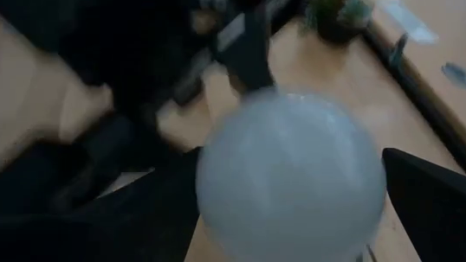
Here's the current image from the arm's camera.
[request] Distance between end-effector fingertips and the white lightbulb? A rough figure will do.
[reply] About 29 mm.
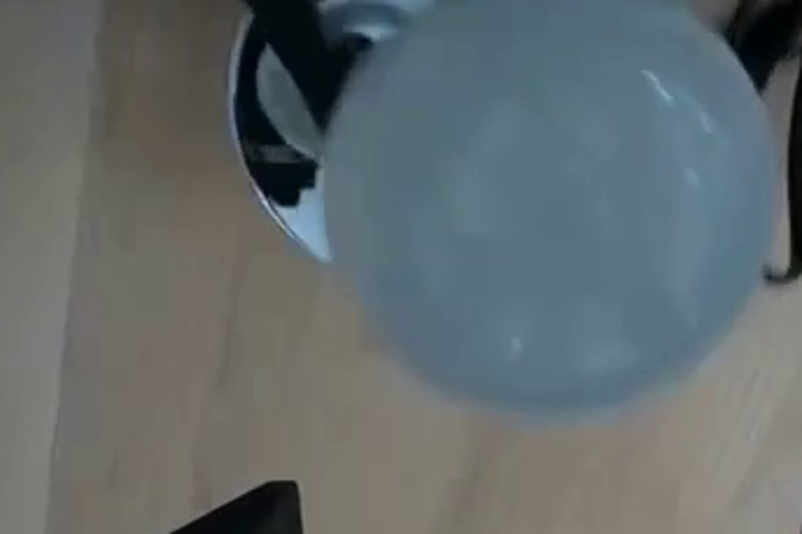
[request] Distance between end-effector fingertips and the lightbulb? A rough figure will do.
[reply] About 61 mm.
